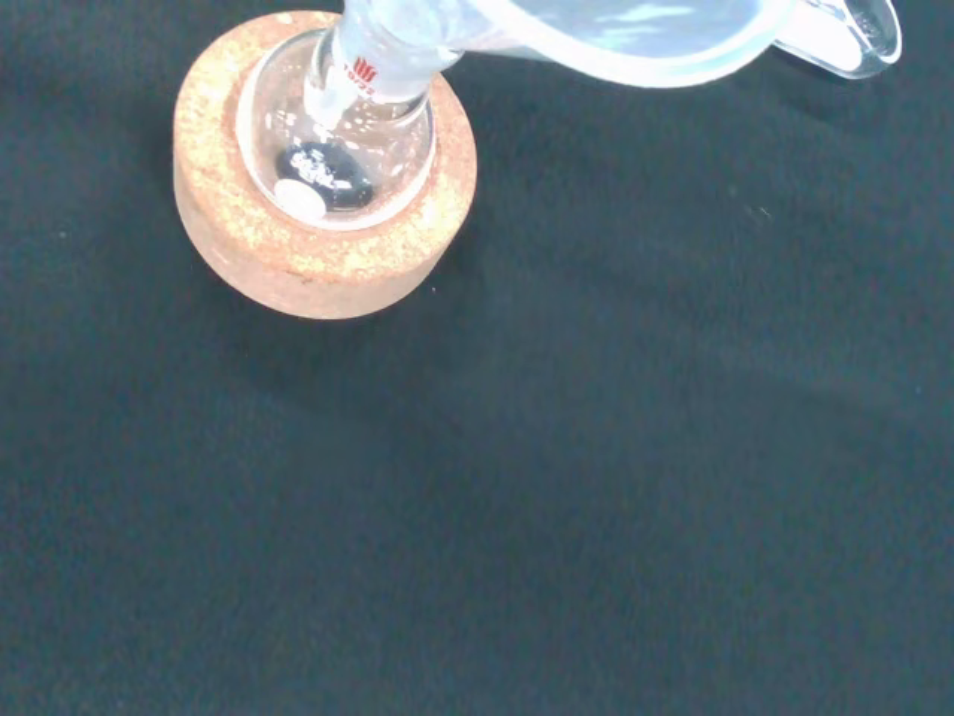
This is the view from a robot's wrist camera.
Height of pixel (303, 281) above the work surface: 0.9 inches
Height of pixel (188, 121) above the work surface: 1.2 inches
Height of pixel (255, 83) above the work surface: 1.5 inches
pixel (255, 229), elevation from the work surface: 1.2 inches
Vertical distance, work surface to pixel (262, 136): 1.4 inches
